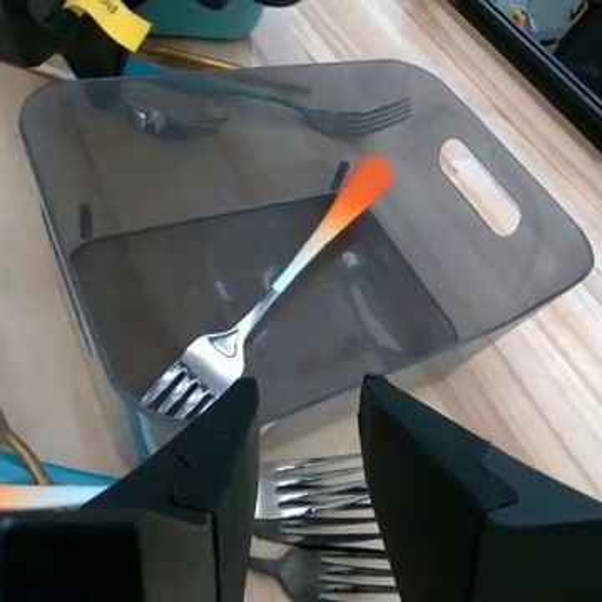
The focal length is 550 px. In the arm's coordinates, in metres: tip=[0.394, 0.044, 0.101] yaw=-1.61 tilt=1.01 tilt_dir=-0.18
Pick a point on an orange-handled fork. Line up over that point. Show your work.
Orange-handled fork: at (285, 276)
Where the gripper would land: (222, 537)
Offset right in the image: about 0.022 m
Offset up in the image: about 0.113 m
Image right, in the arm's axes = (cos(yaw), sin(yaw)) = (cos(-1.61), sin(-1.61)) = (-0.039, -0.999)
Image up, in the arm's axes = (-sin(yaw), cos(yaw)) = (0.999, -0.039)
Move = offset right * image right + offset up * image up = 0.022 * (-0.039, -0.999) + 0.113 * (0.999, -0.039) = (0.112, -0.026) m
Target = tip + move = (0.394, 0.044) + (0.112, -0.026) = (0.506, 0.018) m
Distance to move = sqrt(0.112^2 + (-0.026)^2) = 0.115 m
Lined up before the move (within 0.02 m)? 0.115 >= 0.02, so no
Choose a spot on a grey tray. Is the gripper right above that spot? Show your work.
Grey tray: at (285, 186)
Where the gripper would land: (222, 537)
Offset right in the image: about 0.026 m
Offset up in the image: about 0.189 m
Image right, in the arm's axes = (cos(yaw), sin(yaw)) = (cos(-1.61), sin(-1.61)) = (-0.039, -0.999)
Image up, in the arm's axes = (-sin(yaw), cos(yaw)) = (0.999, -0.039)
Move = offset right * image right + offset up * image up = 0.026 * (-0.039, -0.999) + 0.189 * (0.999, -0.039) = (0.188, -0.033) m
Target = tip + move = (0.394, 0.044) + (0.188, -0.033) = (0.582, 0.011) m
Distance to move = sqrt(0.188^2 + (-0.033)^2) = 0.191 m
Lined up (within 0.02 m)? 0.191 >= 0.02, so no
